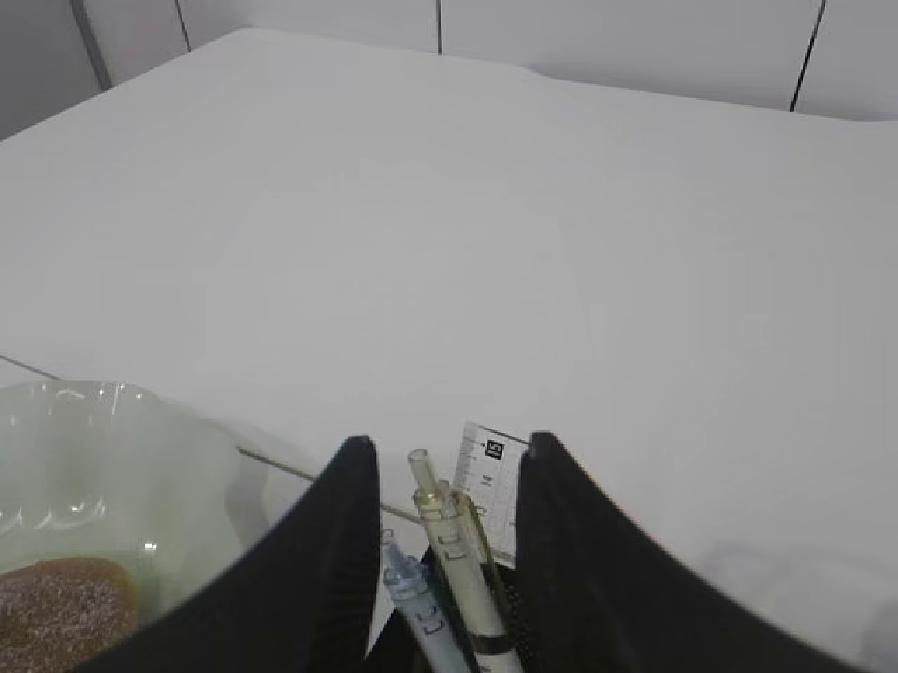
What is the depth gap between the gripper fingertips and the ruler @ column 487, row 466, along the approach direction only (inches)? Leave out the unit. 2.5
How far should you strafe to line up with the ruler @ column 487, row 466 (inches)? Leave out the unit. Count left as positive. -0.5
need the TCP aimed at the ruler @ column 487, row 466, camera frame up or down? down
